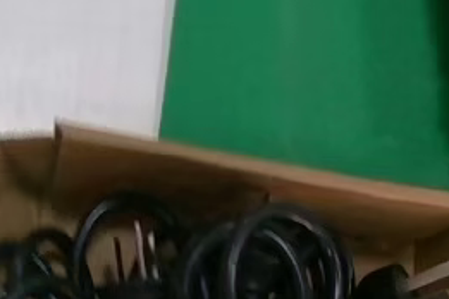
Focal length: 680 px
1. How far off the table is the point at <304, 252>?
6.2 cm
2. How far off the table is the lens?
28.2 cm
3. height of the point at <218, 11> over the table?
0.0 cm
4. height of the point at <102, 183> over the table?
2.8 cm
